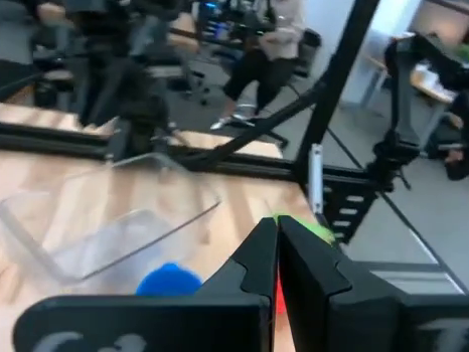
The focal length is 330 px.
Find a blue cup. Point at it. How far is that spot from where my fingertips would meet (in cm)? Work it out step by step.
Where the fingertips would meet: at (275, 231), depth: about 11.0 cm
Blue cup: at (169, 282), depth: about 41.3 cm
Forward = object depth - fingertip depth = 41.3 - 11.0 = 30.3 cm
Right of the fingertips: about -10.7 cm
Down from the fingertips: about 11.8 cm
Straight-line distance = sqrt(forward^2 + right^2 + down^2) = sqrt(30.3^2 + (-10.7)^2 + 11.8^2) = 34.2 cm
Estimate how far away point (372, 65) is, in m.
4.235
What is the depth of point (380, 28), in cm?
401.8
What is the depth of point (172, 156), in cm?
70.0
